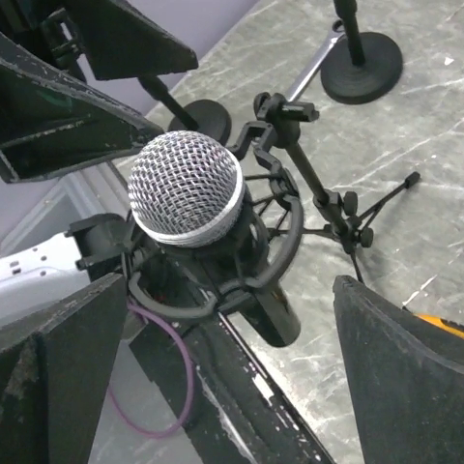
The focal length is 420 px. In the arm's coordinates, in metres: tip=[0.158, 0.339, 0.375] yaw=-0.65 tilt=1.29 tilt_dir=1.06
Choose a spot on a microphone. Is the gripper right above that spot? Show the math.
Microphone: at (188, 192)
Where the gripper would land: (382, 364)
Gap right in the image ≈ -0.020 m
Gap up in the image ≈ 0.041 m
Image right, in the arm's axes = (cos(yaw), sin(yaw)) = (cos(-0.65), sin(-0.65)) = (0.796, -0.605)
Image up, in the arm's axes = (-sin(yaw), cos(yaw)) = (0.605, 0.796)
Move = gap right · image right + gap up · image up = -0.020 · (0.796, -0.605) + 0.041 · (0.605, 0.796) = (0.009, 0.045) m
Target = tip + move = (0.158, 0.339) + (0.009, 0.045) = (0.167, 0.384) m
Length of the move = √(0.009² + 0.045²) = 0.046 m
Lined up (within 0.02 m)? 0.046 ≥ 0.02, so no
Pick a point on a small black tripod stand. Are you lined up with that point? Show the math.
Small black tripod stand: at (348, 229)
Where the gripper would land: (382, 364)
Gap right in the image ≈ -0.008 m
Gap up in the image ≈ 0.130 m
Image right, in the arm's axes = (cos(yaw), sin(yaw)) = (cos(-0.65), sin(-0.65)) = (0.796, -0.605)
Image up, in the arm's axes = (-sin(yaw), cos(yaw)) = (0.605, 0.796)
Move = gap right · image right + gap up · image up = -0.008 · (0.796, -0.605) + 0.130 · (0.605, 0.796) = (0.072, 0.108) m
Target = tip + move = (0.158, 0.339) + (0.072, 0.108) = (0.230, 0.447) m
Length of the move = √(0.072² + 0.108²) = 0.130 m
Lined up (within 0.02 m)? 0.130 ≥ 0.02, so no
